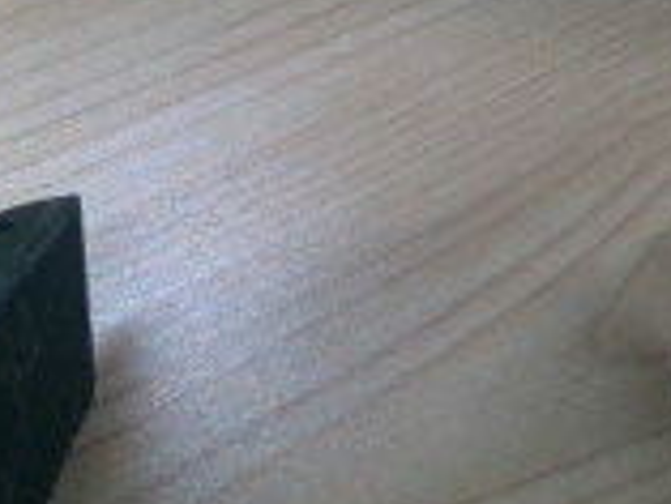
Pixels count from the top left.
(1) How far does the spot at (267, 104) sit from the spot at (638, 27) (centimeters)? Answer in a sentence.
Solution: The distance separating the spot at (638, 27) and the spot at (267, 104) is roughly 5.5 centimeters.
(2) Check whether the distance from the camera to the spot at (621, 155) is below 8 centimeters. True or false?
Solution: False.
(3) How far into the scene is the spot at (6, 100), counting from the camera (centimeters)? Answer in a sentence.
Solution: The spot at (6, 100) sits 12.2 centimeters from the camera.
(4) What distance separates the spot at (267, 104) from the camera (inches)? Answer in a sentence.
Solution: The distance from the camera to the spot at (267, 104) is 4.8 inches.
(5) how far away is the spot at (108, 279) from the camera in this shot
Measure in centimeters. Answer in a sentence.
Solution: The spot at (108, 279) is at a depth of 11.1 centimeters.
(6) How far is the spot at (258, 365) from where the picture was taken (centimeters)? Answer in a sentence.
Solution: From where the picture was taken, the spot at (258, 365) is about 10.7 centimeters away.
